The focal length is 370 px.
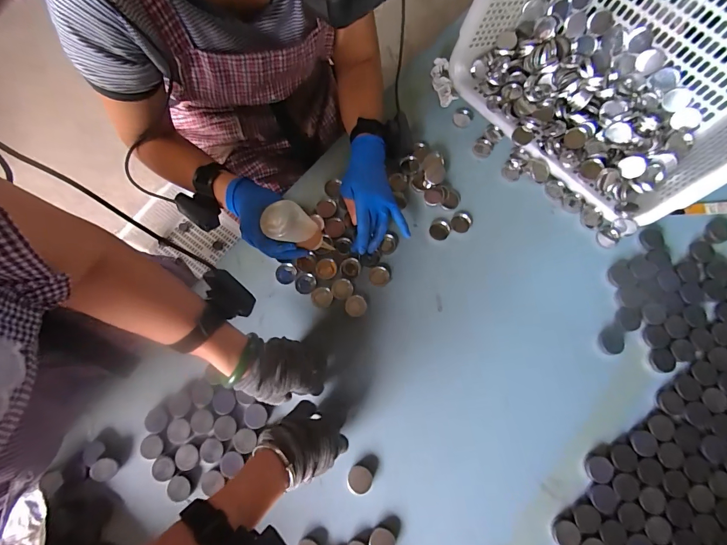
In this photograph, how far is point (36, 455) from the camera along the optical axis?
379mm

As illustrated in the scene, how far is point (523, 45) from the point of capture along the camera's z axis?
0.624 metres

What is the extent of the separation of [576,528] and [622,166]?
0.546m

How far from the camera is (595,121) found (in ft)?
2.053

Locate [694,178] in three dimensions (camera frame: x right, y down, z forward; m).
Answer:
(0.467, -0.133, 0.534)

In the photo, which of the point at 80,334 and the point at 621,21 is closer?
the point at 80,334

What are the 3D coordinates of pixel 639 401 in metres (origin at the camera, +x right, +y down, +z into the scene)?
(0.396, 0.185, 0.546)

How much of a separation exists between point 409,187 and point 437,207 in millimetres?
63

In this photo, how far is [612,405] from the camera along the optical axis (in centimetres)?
54.5

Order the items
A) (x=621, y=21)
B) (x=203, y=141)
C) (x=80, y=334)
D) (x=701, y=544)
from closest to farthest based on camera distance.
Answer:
(x=80, y=334)
(x=701, y=544)
(x=621, y=21)
(x=203, y=141)

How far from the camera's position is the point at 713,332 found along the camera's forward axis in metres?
0.566

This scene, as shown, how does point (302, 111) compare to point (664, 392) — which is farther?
point (302, 111)

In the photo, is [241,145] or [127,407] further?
[241,145]

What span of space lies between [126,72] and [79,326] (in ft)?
1.043

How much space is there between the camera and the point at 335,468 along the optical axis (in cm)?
52.4

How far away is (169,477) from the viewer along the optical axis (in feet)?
1.664

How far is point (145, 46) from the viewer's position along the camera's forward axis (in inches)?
16.79

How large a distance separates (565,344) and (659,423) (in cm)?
15.5

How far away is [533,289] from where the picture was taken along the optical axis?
1.939ft

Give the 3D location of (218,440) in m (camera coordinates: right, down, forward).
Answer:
(-0.204, 0.235, 0.511)

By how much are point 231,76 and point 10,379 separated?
457mm

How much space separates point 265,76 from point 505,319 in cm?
52.0

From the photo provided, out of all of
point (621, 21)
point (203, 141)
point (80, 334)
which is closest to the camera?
point (80, 334)
